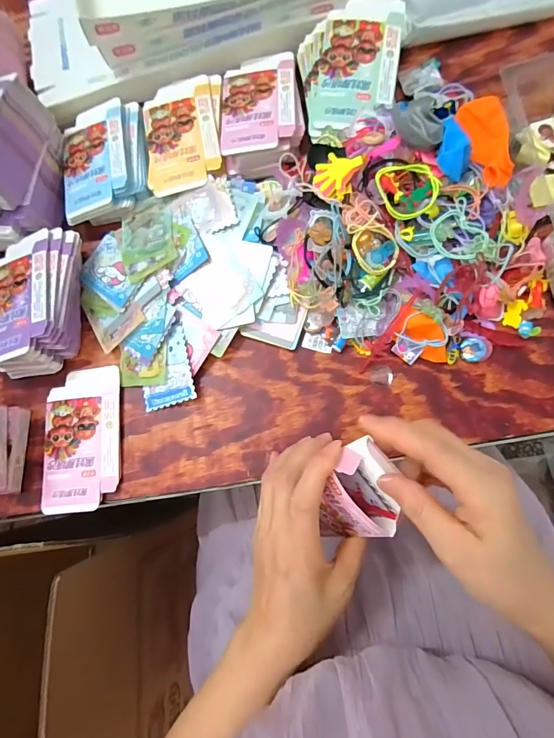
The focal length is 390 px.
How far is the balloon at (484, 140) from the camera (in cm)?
37.8
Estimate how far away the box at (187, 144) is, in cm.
45.7
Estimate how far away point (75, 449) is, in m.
0.417
